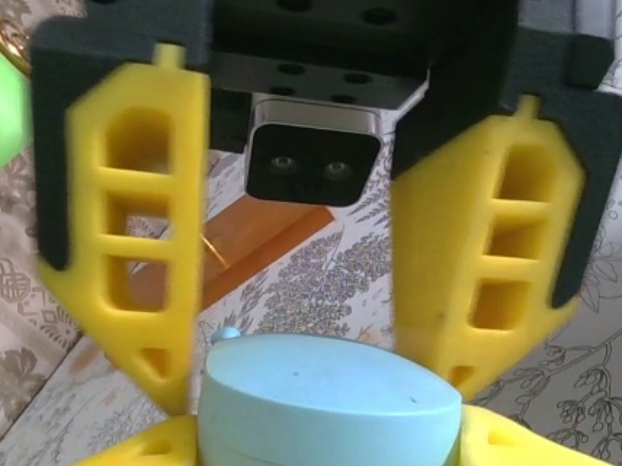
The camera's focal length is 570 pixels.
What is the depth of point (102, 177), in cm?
8.6
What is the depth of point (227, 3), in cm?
10.5
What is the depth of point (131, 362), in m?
0.095
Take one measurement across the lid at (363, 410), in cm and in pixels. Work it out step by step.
Physical size ≈ 3.6 cm
Endpoints: (202, 388), (460, 424)
Apparent size = √((460 - 202)² + (424 - 388)²) = 260 px
